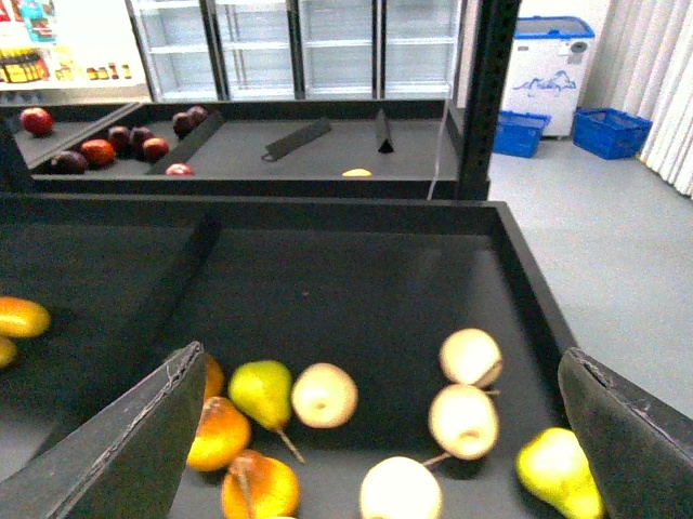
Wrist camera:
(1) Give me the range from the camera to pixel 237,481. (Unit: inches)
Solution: ~16.6in.
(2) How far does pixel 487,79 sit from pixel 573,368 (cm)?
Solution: ~80.0cm.
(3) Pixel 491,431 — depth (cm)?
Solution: ~47.5cm.
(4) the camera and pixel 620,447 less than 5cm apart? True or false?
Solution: False.
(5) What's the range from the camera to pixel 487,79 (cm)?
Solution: ~77.9cm.
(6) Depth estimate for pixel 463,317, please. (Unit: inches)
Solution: ~27.5in.
